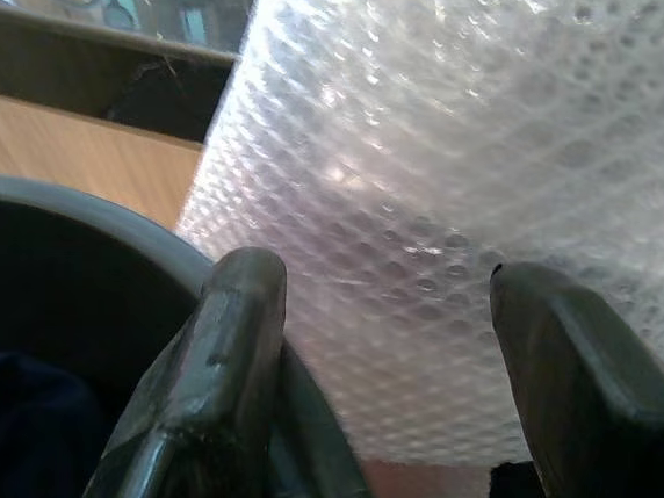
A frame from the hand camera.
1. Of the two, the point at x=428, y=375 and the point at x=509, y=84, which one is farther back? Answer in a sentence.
Comparing the point at x=428, y=375 with the point at x=509, y=84, the object at greater depth is the point at x=428, y=375.
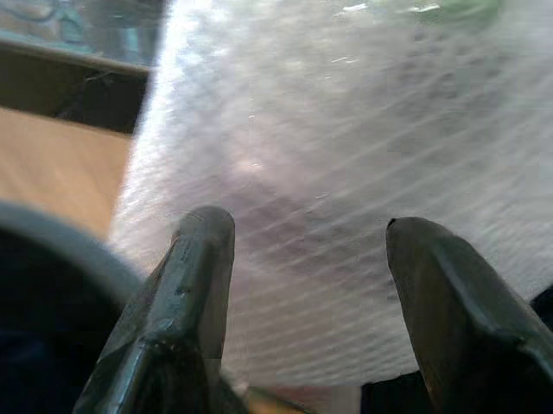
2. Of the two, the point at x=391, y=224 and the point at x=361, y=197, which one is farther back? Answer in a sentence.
Comparing the point at x=391, y=224 with the point at x=361, y=197, the object at greater depth is the point at x=361, y=197.
